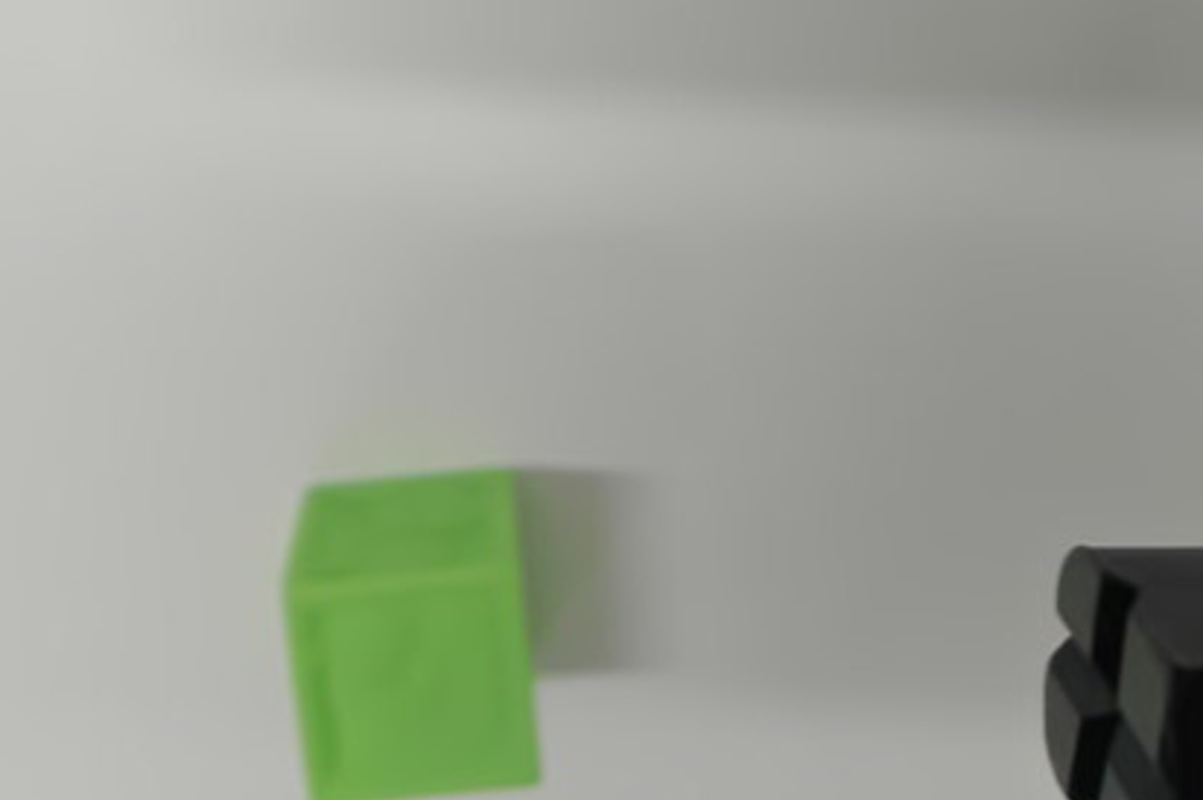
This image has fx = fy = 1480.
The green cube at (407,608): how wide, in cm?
5.3

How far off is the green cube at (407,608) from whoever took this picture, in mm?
325

